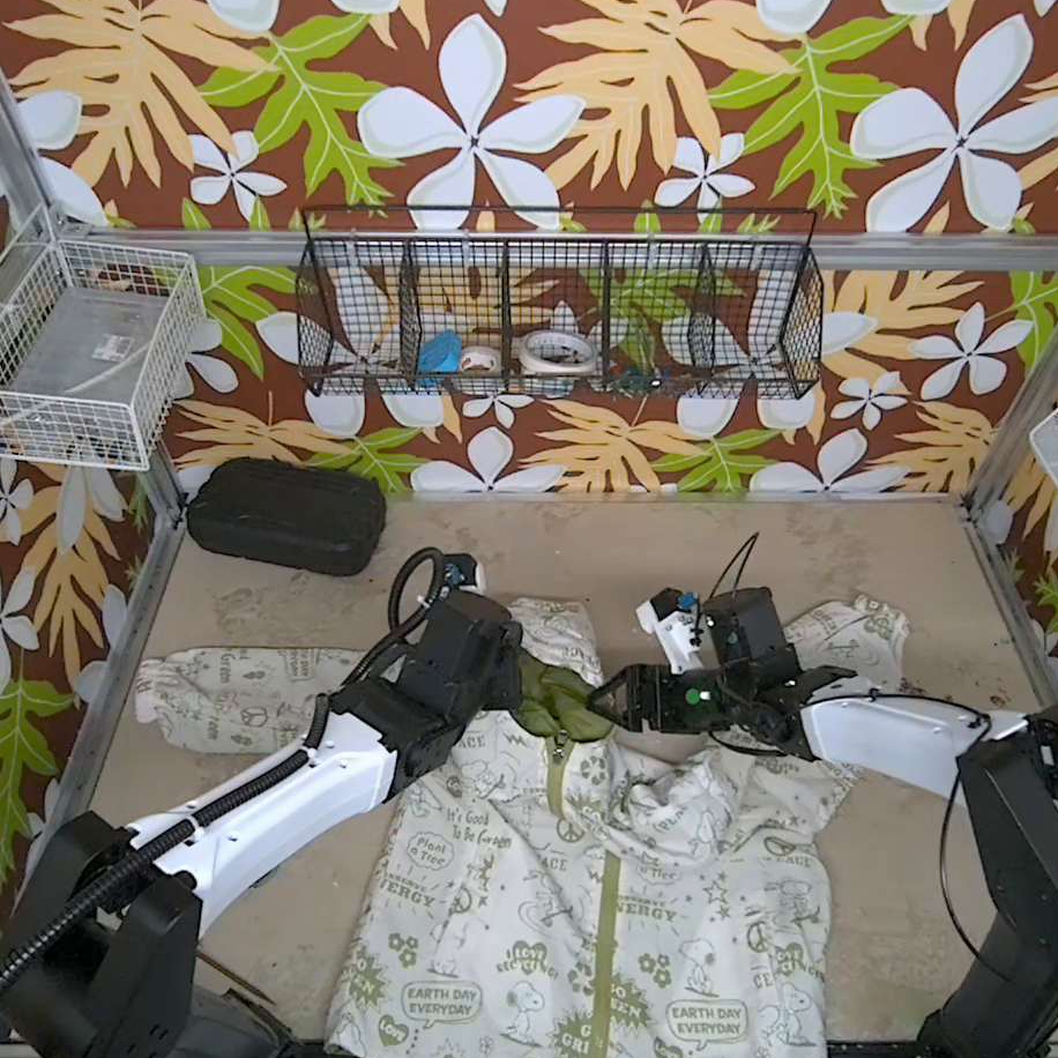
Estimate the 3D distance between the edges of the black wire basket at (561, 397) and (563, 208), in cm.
21.4
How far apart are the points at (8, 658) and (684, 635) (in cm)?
70.8
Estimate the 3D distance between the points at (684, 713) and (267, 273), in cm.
69.3
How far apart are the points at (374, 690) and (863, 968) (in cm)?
57.1
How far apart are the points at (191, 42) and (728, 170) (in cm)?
54.5
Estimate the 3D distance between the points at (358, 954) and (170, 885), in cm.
42.3
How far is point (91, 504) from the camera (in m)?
1.068
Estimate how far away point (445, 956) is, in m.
0.827
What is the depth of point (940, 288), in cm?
101.2
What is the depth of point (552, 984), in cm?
81.3
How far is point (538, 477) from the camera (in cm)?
125.4
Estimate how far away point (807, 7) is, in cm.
78.1
